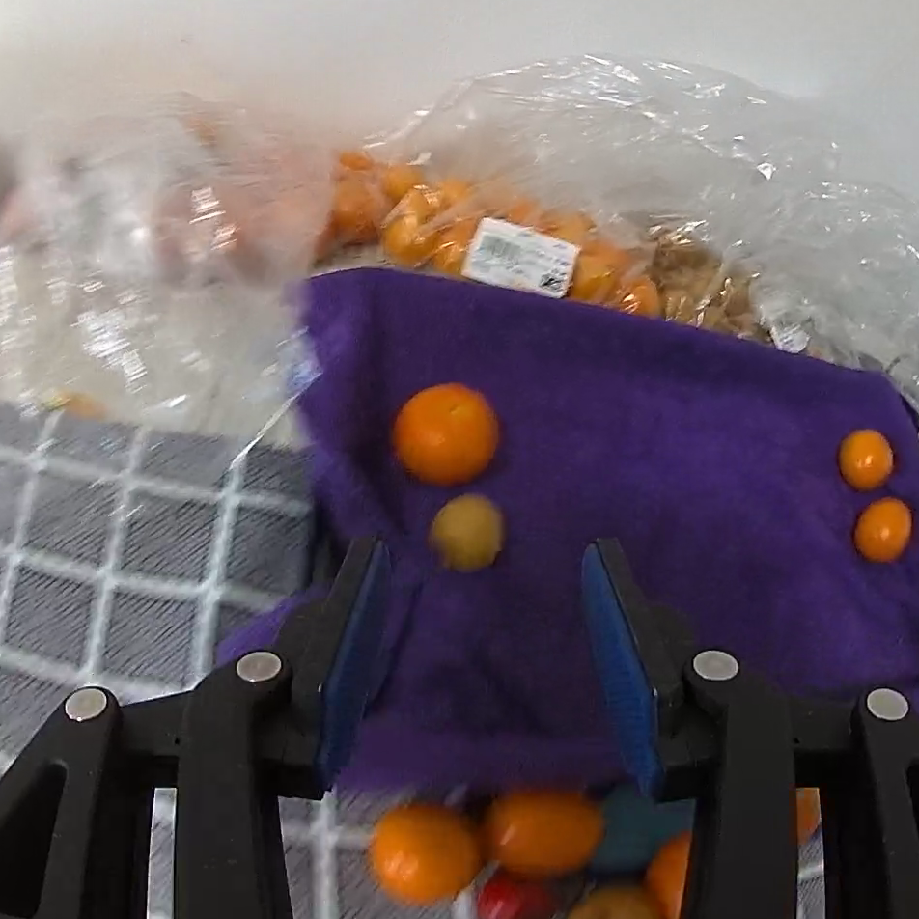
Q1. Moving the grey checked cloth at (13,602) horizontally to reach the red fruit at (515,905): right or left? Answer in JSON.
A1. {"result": "right"}

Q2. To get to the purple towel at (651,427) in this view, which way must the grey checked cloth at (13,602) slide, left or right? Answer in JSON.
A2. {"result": "right"}

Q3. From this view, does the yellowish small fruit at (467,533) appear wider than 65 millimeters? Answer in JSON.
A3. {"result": false}

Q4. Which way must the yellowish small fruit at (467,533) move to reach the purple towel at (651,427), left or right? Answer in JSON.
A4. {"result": "right"}

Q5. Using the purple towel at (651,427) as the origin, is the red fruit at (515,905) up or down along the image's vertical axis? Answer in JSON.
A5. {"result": "down"}

